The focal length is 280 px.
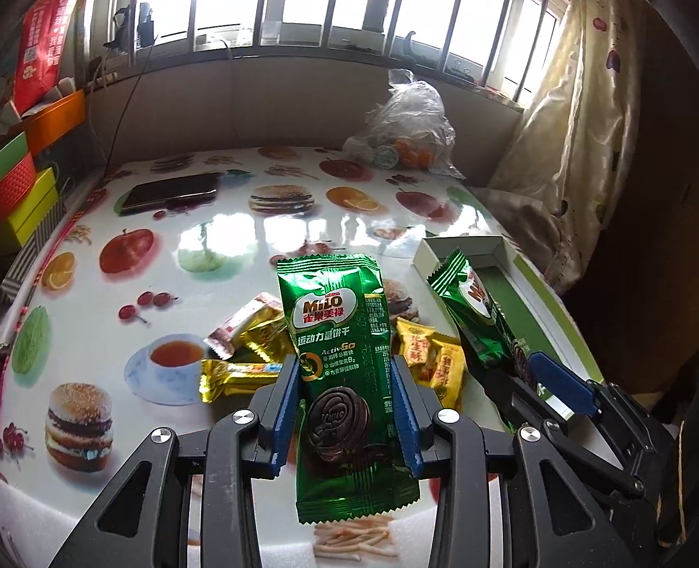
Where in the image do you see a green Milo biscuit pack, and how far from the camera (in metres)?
(342, 351), 0.116 metres

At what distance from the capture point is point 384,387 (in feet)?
0.361

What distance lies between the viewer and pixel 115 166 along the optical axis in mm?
411

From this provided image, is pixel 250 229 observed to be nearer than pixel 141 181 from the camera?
Yes

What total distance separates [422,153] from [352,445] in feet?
1.751

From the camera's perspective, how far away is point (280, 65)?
430 mm

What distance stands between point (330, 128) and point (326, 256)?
52.4 centimetres

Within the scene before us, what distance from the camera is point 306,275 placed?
136 mm

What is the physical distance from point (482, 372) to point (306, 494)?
104 mm

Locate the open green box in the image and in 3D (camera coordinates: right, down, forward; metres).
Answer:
(522, 305), at (0.225, 0.026, 0.314)

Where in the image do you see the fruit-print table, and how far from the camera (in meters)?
(207, 250), 0.290 meters

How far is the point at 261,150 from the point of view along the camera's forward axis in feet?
1.639

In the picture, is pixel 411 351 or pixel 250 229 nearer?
pixel 411 351

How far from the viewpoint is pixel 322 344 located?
117mm

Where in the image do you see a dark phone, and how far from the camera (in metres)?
[171,191], 0.350 metres

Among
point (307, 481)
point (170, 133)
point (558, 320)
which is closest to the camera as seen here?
point (307, 481)

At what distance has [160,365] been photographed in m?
0.193

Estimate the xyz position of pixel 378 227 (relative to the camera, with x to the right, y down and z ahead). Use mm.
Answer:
(39, -76, 371)

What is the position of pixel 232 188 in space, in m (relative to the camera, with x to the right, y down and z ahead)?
(-0.178, -0.148, 0.387)

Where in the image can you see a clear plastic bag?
(404, 127)

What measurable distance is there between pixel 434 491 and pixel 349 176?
462mm

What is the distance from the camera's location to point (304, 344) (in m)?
0.116
